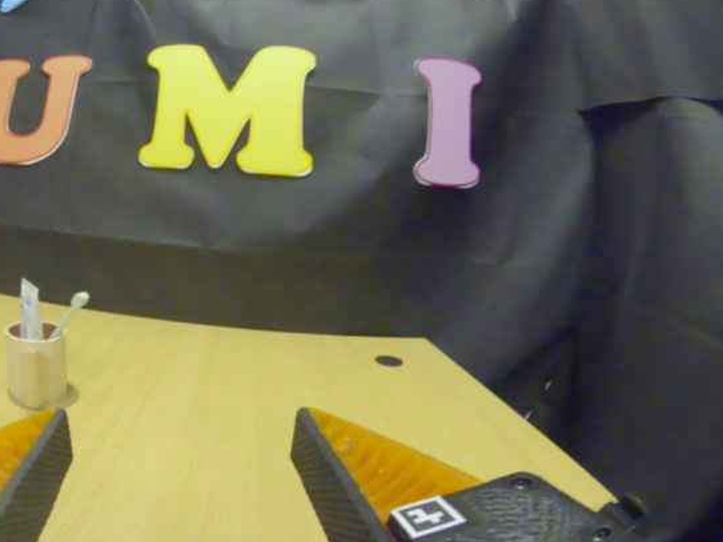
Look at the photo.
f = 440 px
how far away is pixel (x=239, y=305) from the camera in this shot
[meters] 0.832 meters
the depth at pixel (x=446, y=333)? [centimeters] 94.0 centimeters
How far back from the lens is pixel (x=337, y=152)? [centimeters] 81.9 centimeters
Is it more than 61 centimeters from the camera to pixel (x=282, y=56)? yep
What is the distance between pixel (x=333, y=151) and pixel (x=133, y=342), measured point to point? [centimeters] 55.9 centimeters
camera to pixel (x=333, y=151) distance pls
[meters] 0.817 meters
